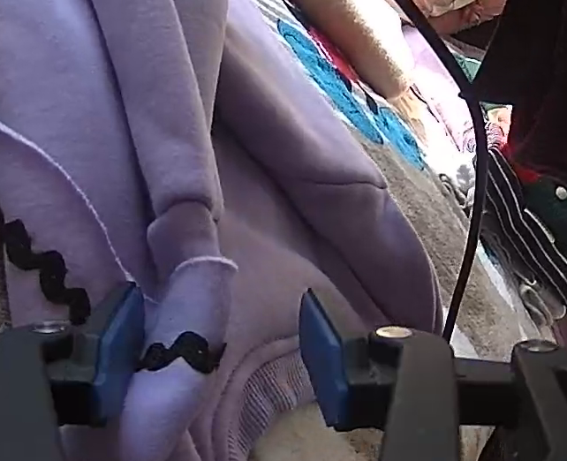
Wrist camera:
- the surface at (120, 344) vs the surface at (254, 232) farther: surface at (254, 232)
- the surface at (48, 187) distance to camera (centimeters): 14.6
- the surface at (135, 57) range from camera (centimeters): 17.3
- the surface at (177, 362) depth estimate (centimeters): 13.5
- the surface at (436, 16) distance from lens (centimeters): 104.1
